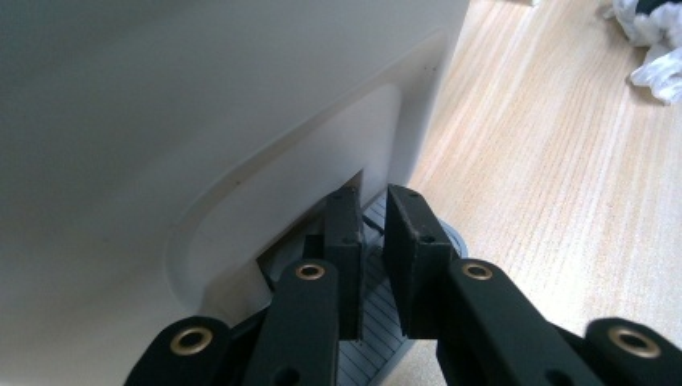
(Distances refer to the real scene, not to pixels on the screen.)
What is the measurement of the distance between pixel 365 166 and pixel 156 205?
55 millimetres

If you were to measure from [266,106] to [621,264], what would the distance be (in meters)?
0.134

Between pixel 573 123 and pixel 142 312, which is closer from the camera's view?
pixel 142 312

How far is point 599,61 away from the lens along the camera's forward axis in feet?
0.619

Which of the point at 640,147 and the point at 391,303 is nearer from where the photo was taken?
the point at 391,303

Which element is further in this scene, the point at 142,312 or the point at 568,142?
the point at 568,142

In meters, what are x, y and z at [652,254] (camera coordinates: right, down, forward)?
(0.110, 0.022, 0.122)

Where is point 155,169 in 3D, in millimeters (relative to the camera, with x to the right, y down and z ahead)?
(-25, -3, 47)

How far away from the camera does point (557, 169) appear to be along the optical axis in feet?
0.479

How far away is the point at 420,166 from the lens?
0.149m

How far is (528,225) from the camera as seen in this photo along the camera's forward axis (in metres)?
0.131

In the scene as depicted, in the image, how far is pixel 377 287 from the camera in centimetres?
9.8

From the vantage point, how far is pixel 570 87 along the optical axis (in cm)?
17.7

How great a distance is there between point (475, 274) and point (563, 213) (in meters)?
0.093

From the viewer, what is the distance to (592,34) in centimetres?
20.4

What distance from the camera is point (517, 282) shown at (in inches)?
4.62

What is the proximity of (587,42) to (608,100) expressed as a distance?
52 mm
